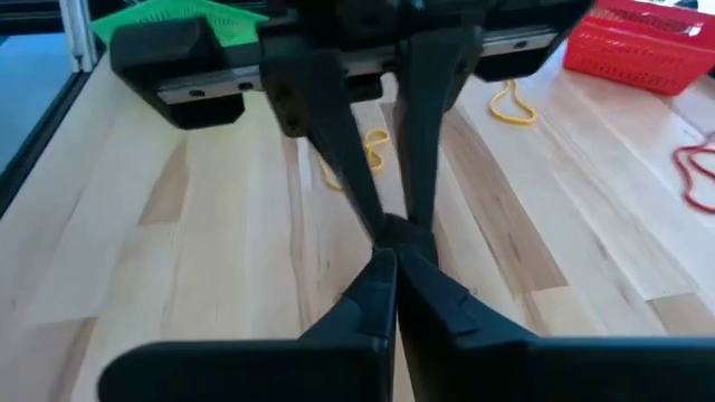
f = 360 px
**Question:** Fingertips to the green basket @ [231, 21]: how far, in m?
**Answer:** Something like 0.384m.

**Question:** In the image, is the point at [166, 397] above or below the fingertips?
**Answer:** In the image, the point at [166, 397] is below the fingertips.

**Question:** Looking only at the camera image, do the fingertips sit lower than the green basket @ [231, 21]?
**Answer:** Yes.

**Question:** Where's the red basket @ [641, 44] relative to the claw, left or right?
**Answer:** Right, as far as I can tell.

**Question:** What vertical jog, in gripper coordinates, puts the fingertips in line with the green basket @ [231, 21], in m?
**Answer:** The gripper should go 0.101m up.

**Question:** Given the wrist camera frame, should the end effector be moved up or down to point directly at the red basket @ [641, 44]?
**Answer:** I'd say up.

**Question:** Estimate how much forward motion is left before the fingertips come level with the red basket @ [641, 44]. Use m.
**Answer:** 0.317m forward.

